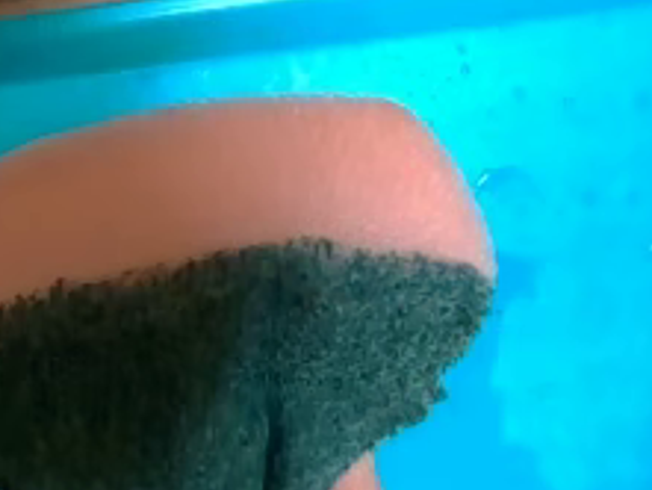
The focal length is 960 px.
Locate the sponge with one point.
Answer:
(190, 335)

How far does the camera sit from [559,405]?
257mm

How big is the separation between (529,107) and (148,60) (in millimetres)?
91

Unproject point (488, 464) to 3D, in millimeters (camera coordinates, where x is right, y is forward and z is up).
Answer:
(42, 257, -58)

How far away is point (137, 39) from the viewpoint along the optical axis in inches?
8.09

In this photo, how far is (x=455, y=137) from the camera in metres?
0.234

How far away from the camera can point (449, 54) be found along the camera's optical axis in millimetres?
229

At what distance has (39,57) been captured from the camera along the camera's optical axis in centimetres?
20.3

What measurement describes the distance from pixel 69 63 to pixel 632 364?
0.530ft

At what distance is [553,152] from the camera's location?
24.0cm

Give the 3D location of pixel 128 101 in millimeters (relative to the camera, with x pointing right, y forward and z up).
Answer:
(-45, 215, 32)

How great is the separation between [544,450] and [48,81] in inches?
6.21

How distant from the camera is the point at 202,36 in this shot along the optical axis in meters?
0.209

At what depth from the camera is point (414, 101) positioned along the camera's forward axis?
230 mm
